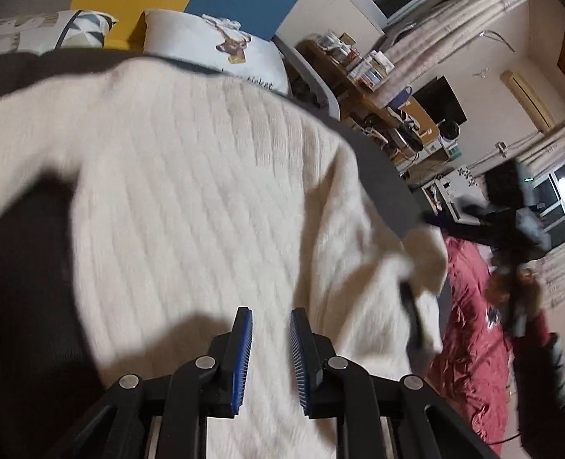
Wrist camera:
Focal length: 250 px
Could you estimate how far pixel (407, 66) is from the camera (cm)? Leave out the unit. 122.7
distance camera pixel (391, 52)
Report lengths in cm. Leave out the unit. 118.9
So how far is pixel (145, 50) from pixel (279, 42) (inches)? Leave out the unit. 20.6
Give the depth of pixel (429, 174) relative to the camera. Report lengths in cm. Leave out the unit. 245.0
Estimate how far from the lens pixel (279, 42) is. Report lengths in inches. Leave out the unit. 30.1
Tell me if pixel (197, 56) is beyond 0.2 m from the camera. yes
